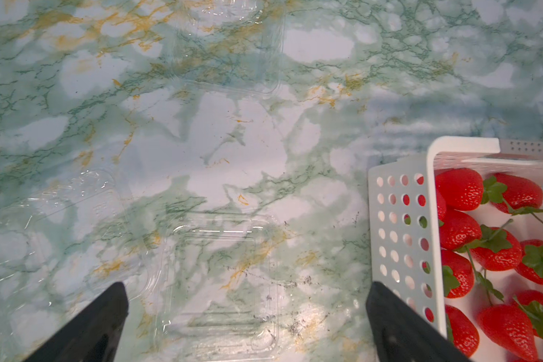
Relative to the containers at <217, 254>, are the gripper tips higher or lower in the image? In the image, the gripper tips appear lower than the containers at <217, 254>.
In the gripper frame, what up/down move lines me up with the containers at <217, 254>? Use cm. Move 8.7 cm down.
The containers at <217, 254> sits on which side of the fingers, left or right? That's left.
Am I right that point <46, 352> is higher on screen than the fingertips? No.
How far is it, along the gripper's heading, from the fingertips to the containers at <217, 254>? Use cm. Roughly 9.9 cm ahead of the tips.
